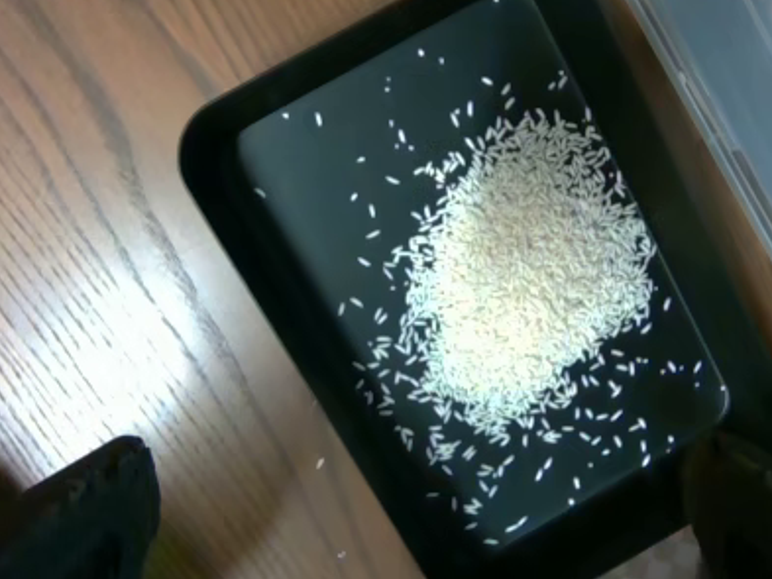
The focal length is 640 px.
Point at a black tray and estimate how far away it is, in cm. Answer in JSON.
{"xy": [505, 18], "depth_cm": 29.8}
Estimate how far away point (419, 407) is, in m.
0.314
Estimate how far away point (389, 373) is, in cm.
31.1
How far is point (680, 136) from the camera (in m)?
0.315
